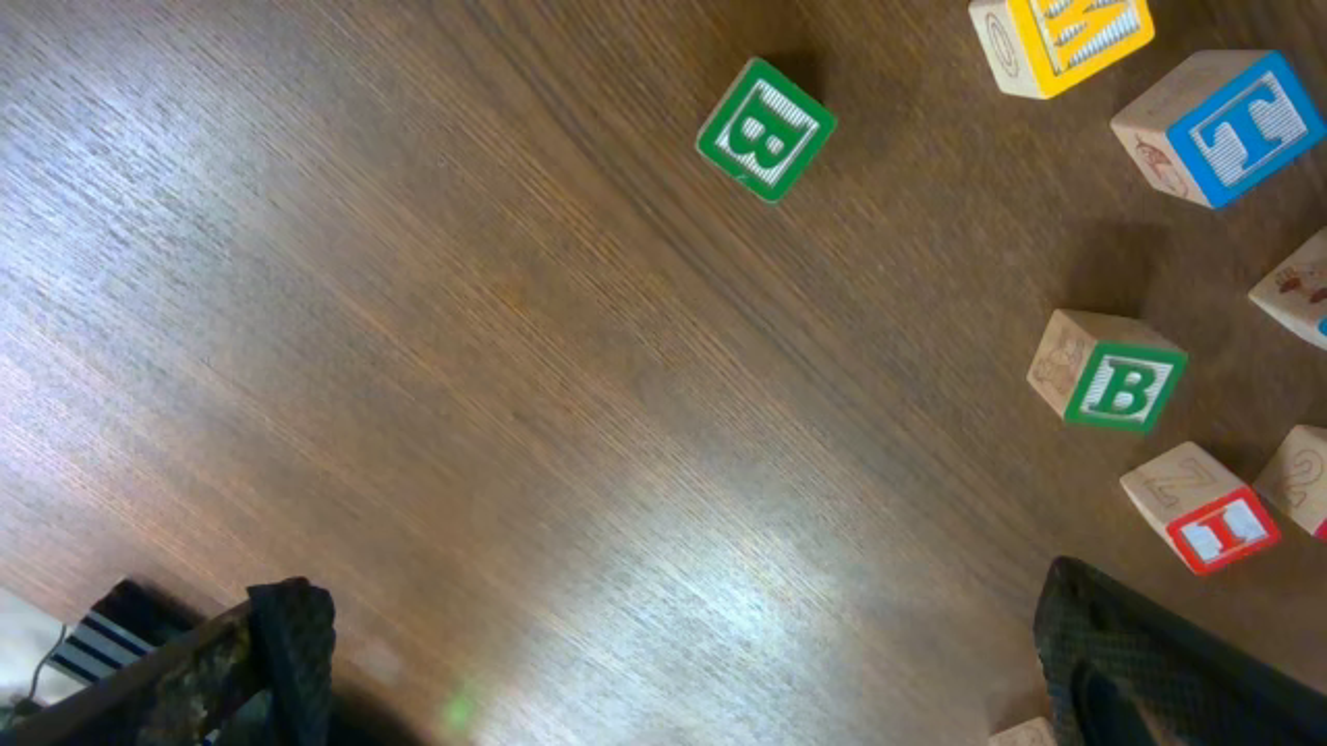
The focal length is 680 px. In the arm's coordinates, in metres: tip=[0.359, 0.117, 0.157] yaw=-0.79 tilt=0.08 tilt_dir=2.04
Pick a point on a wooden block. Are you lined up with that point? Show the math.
Wooden block: pixel (1224, 123)
Where the gripper would land: (699, 279)
Offset right in the image ≈ 0.142 m
Offset up in the image ≈ 0.058 m
Image right, in the arm's axes = (cos(yaw), sin(yaw)) = (cos(-0.79), sin(-0.79)) = (0.704, -0.710)
Image up, in the arm's axes = (-sin(yaw), cos(yaw)) = (0.710, 0.704)
Move = offset right × image right + offset up × image up = 0.142 × (0.704, -0.710) + 0.058 × (0.710, 0.704) = (0.141, -0.060) m
New position = tip + move = (0.359, 0.117) + (0.141, -0.060) = (0.500, 0.057) m
Length of the move = √(0.141² + (-0.060)²) = 0.153 m
Lined up (within 0.02 m)? 0.153 ≥ 0.02, so no
